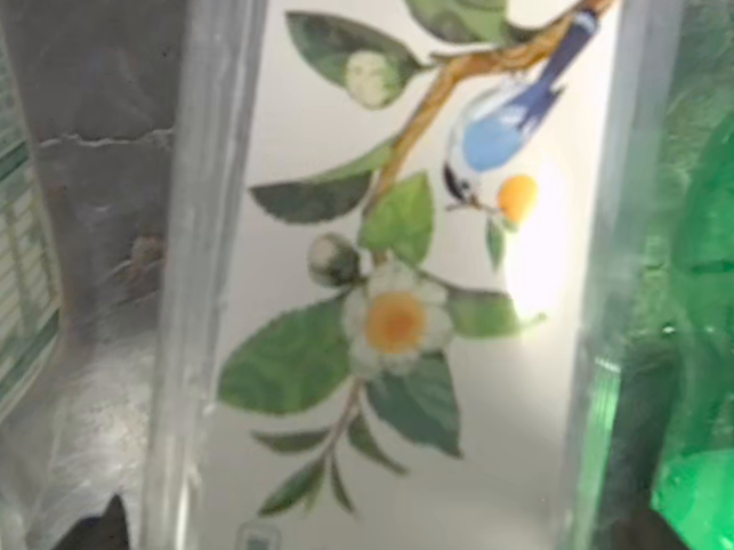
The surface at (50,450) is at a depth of 0.153 meters.
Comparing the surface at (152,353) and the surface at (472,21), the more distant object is the surface at (152,353).
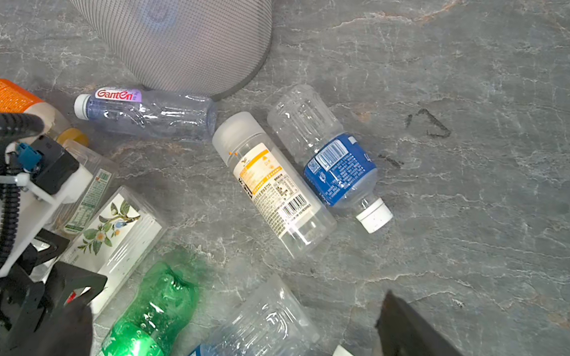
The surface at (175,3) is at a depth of 0.260 meters.
